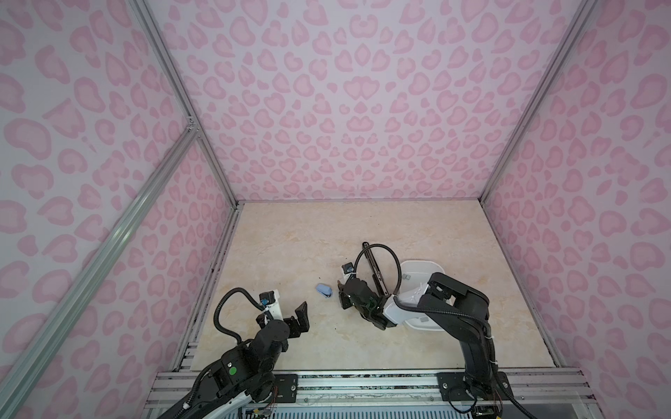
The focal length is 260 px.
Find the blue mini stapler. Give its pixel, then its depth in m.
(326, 291), 0.915 m
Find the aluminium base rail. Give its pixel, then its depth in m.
(549, 389), 0.748 m
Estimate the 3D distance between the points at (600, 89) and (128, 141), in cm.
127.0
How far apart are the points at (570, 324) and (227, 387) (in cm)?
98.2
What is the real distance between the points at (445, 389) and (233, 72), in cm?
116.3
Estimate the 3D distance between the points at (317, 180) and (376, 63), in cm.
52.6
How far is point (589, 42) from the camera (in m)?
0.726
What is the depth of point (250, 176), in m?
1.163
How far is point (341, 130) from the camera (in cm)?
99.9
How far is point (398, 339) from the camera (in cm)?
83.9
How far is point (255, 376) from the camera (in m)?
0.565
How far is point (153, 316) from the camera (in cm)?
77.2
